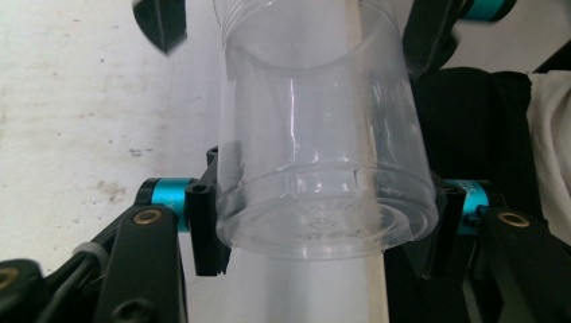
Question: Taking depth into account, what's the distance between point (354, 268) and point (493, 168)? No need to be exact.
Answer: approximately 22 cm

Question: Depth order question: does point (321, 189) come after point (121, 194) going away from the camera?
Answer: nope

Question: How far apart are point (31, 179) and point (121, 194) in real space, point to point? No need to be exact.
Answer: approximately 6 cm

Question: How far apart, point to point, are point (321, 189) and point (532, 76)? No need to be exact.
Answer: approximately 43 cm

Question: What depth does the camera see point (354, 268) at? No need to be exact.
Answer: approximately 20 cm

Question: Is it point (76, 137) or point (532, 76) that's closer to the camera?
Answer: point (76, 137)

